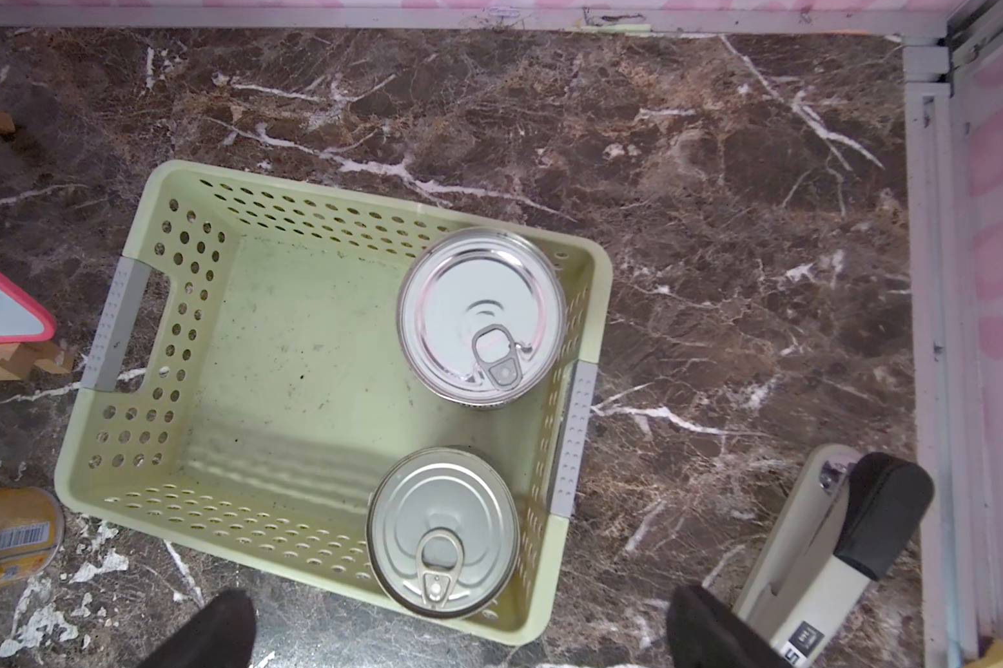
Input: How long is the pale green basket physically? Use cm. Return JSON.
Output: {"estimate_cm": 30.1}
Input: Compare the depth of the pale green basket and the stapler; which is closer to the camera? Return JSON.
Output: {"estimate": "stapler"}
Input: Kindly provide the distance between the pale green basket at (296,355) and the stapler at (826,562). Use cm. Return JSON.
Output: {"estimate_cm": 36.8}
